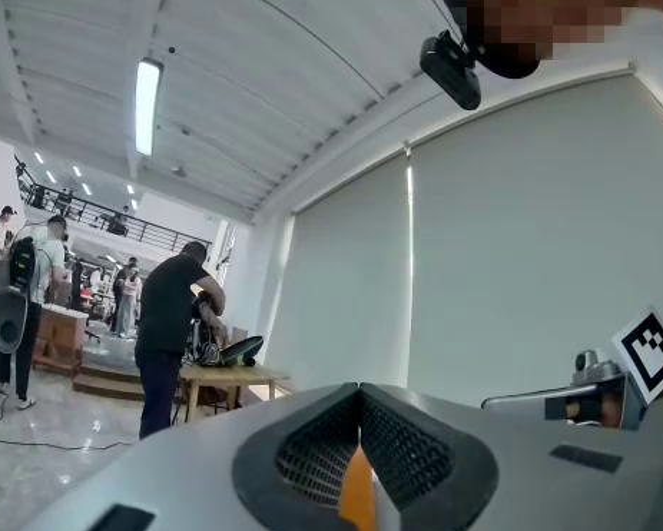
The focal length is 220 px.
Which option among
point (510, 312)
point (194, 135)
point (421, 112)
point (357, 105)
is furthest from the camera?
point (194, 135)

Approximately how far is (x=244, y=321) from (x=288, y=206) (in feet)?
5.27

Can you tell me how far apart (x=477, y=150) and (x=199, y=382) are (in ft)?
7.43

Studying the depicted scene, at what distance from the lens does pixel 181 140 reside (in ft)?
6.84

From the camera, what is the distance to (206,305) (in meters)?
1.40

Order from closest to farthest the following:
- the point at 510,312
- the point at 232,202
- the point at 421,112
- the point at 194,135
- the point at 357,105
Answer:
the point at 510,312, the point at 421,112, the point at 357,105, the point at 194,135, the point at 232,202

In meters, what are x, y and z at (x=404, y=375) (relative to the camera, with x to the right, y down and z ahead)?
(0.408, 0.632, 1.100)

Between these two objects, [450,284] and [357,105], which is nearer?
[450,284]

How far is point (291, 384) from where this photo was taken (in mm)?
1897

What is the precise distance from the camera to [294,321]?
2.13 m

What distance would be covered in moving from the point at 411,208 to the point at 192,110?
223.3 centimetres

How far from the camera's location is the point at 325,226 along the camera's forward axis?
7.061 ft

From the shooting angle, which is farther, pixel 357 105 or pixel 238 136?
pixel 238 136

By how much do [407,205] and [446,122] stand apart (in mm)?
674

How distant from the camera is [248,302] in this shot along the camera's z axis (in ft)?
9.01

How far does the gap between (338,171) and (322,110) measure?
0.56 meters

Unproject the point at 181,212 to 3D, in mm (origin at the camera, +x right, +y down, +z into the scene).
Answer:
(-4711, -1669, 6096)

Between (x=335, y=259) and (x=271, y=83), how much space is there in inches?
62.15

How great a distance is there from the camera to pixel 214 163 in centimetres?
248.2

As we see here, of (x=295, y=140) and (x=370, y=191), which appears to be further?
(x=295, y=140)

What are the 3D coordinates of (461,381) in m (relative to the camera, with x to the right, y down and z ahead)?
(0.622, 0.565, 0.854)

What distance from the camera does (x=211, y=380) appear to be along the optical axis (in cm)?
119.5

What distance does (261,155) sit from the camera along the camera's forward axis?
2.30m
